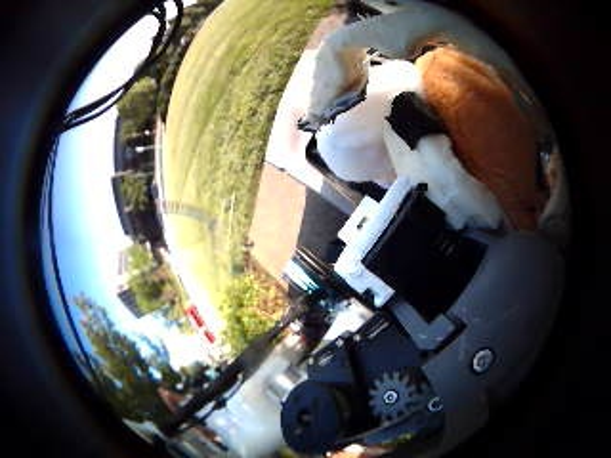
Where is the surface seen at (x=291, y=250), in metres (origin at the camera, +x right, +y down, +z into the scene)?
(-0.146, 0.282, 1.592)

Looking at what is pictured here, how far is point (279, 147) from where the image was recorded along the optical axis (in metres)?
0.619

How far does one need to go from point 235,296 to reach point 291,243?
1.188 m

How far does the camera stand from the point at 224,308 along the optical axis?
1.645 meters

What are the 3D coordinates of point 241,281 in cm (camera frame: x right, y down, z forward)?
(-95.1, 84.9, 201.5)

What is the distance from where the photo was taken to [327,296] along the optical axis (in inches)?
18.27

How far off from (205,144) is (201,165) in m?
0.493

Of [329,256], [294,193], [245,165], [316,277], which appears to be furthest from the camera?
[245,165]

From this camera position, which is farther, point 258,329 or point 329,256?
point 258,329

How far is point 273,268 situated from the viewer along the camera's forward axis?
6.239 feet

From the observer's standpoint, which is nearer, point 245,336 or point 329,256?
point 329,256

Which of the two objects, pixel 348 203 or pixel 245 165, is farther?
pixel 245 165

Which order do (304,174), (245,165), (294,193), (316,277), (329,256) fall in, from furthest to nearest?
(245,165) → (294,193) → (329,256) → (304,174) → (316,277)

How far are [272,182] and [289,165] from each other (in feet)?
2.948

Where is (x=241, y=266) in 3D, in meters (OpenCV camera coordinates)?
(-1.160, 0.753, 2.506)

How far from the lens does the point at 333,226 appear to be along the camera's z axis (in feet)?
3.885

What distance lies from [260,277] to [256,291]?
0.234m

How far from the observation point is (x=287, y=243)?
1.591 m

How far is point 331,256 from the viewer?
899 mm

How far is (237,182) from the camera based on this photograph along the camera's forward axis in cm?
181.0

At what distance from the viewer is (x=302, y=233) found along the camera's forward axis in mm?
1413

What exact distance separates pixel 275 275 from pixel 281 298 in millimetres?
402

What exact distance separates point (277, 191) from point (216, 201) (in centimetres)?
164.0
